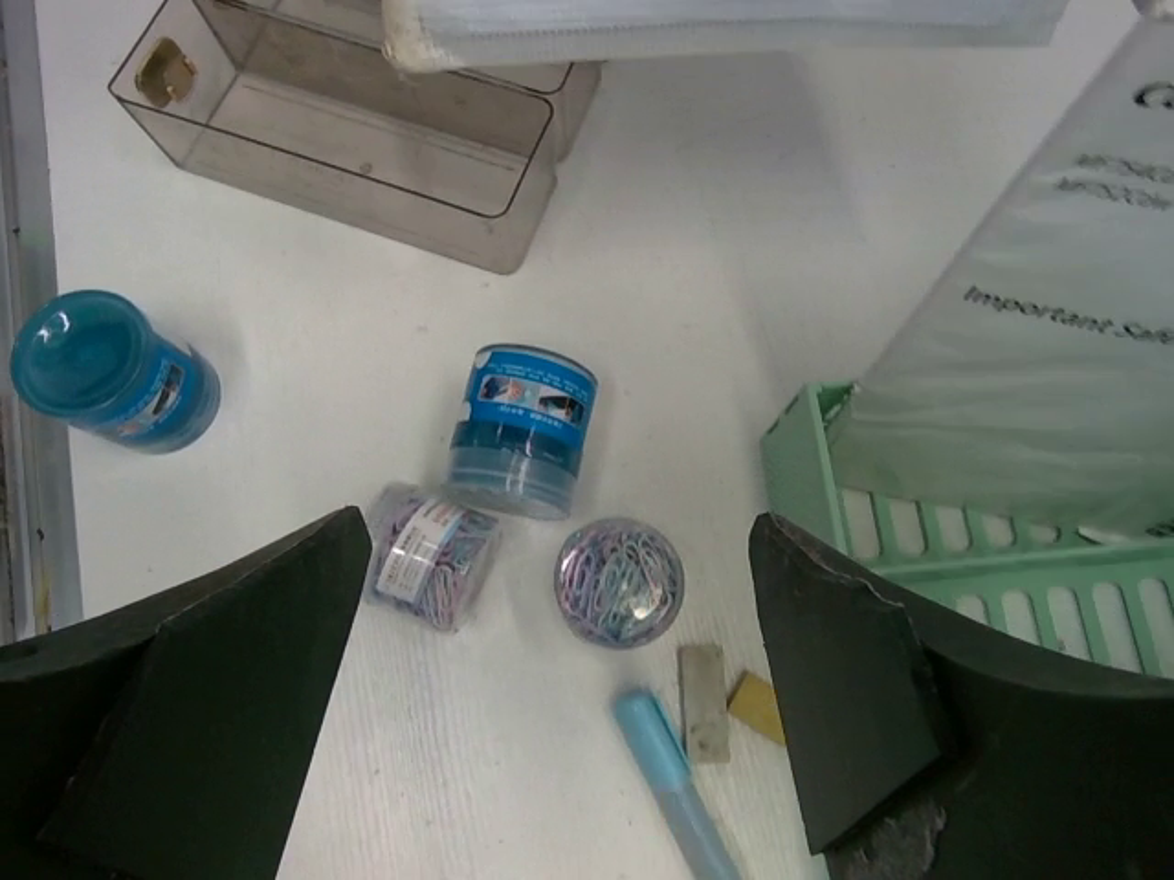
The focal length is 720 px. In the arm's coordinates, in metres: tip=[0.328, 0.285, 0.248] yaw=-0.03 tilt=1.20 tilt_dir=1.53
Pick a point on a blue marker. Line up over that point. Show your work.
Blue marker: pixel (637, 710)
Going straight down, the gripper lands at: (566, 611)
Offset right in the picture ≈ 0.033 m
Offset up in the picture ≈ -0.042 m
Picture right, in the arm's axes = (cos(yaw), sin(yaw)) = (cos(-0.03), sin(-0.03)) = (1.000, -0.030)
Picture up, in the arm's axes = (-sin(yaw), cos(yaw)) = (0.030, 1.000)
Move = offset right × picture right + offset up × picture up = 0.033 × (1.000, -0.030) + (-0.042) × (0.030, 1.000) = (0.032, -0.043) m
New position = tip + move = (0.328, 0.285) + (0.032, -0.043) = (0.360, 0.242) m
Distance to move = √(0.032² + (-0.043)²) = 0.054 m
Already lined up (within 0.02 m)? 0.054 ≥ 0.02, so no
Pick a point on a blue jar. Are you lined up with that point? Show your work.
Blue jar: pixel (92, 365)
Going straight down, the gripper lands at: (566, 611)
Offset right in the picture ≈ -0.223 m
Offset up in the picture ≈ 0.108 m
Picture right, in the arm's axes = (cos(yaw), sin(yaw)) = (cos(-0.03), sin(-0.03)) = (1.000, -0.030)
Picture up, in the arm's axes = (-sin(yaw), cos(yaw)) = (0.030, 1.000)
Move = offset right × picture right + offset up × picture up = -0.223 × (1.000, -0.030) + 0.108 × (0.030, 1.000) = (-0.220, 0.115) m
New position = tip + move = (0.328, 0.285) + (-0.220, 0.115) = (0.108, 0.400) m
Distance to move = √((-0.220)² + 0.115²) = 0.248 m
Lined up (within 0.02 m)? 0.248 ≥ 0.02, so no
